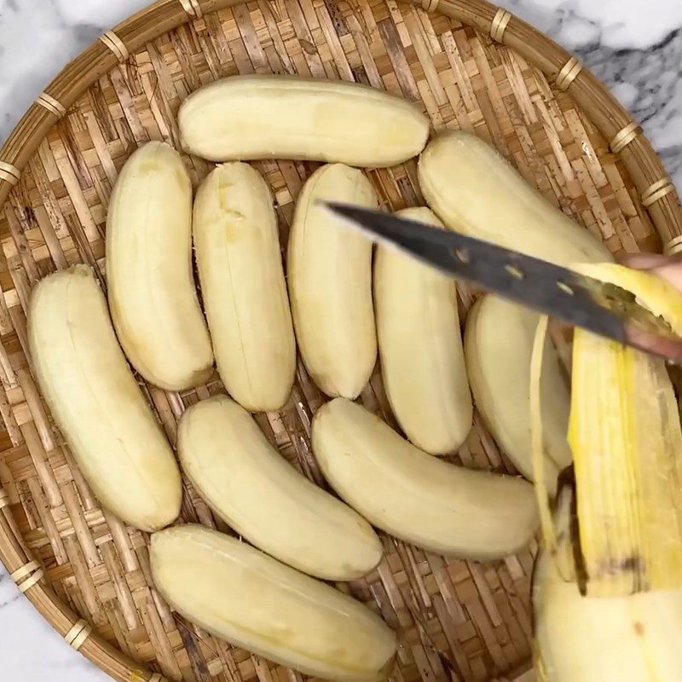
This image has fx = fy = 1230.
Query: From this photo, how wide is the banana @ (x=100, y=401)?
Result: That'd be about 1.4 inches.
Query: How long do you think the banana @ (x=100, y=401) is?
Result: Estimated 4.3 inches.
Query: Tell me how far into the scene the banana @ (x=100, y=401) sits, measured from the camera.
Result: 19.3 inches from the camera.
